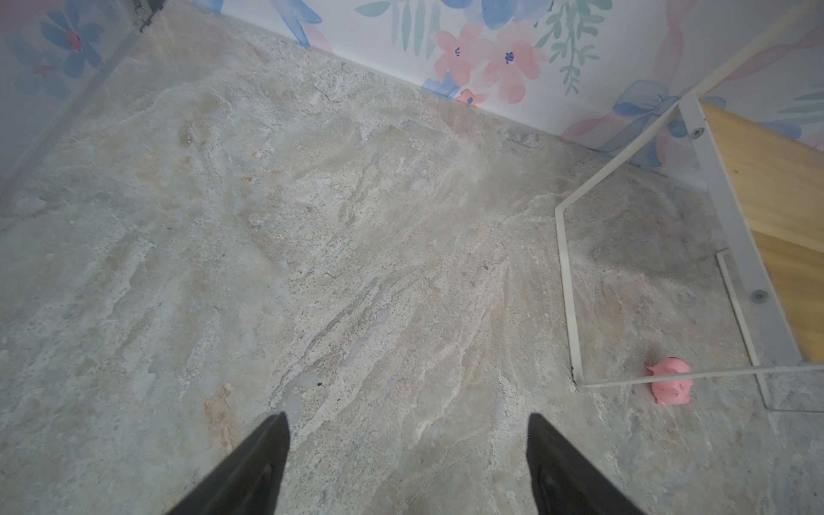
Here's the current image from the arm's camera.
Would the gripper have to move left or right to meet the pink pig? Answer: right
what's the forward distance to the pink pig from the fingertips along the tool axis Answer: 14.8 centimetres
